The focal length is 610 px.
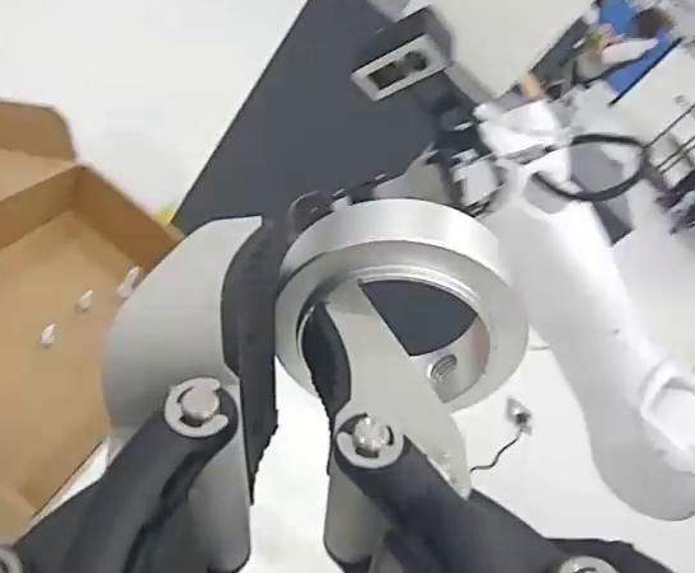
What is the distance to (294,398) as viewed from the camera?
0.68 m

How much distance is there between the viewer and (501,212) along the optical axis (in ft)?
1.64

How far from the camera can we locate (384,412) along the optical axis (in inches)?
3.98

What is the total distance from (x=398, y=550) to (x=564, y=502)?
233.2 centimetres

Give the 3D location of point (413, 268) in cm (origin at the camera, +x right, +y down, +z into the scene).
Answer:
(1.3, -0.3, 12.1)

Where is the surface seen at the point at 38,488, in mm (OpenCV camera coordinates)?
(-244, 161, 457)

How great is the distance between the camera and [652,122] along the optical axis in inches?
226.82

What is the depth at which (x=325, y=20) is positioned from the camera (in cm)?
110.2

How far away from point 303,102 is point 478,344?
1.14m

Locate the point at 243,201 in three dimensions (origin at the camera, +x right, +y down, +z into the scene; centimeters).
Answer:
(-24.1, -19.8, 139.7)

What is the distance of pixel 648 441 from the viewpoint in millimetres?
547

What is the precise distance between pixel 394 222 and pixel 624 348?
0.49 metres

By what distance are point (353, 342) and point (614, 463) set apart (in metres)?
0.54

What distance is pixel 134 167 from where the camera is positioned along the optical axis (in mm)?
1931

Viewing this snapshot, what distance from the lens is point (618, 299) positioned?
0.55m

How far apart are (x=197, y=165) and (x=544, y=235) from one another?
71.13 inches

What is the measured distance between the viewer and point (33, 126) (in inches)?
24.32
